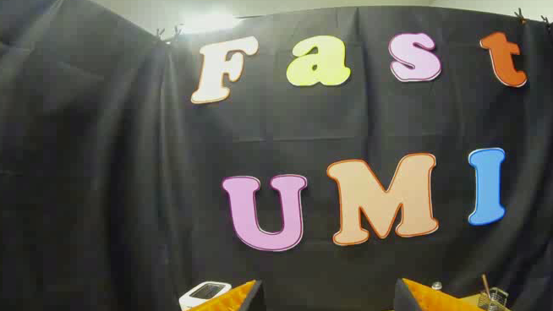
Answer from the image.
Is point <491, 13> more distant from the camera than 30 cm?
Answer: yes
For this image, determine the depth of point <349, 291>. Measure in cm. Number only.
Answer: 76.0
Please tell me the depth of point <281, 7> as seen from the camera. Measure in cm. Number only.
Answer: 112.0
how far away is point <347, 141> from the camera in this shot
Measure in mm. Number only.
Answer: 801
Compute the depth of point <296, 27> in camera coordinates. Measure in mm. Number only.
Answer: 919
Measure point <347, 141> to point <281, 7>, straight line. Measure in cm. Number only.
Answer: 85.1
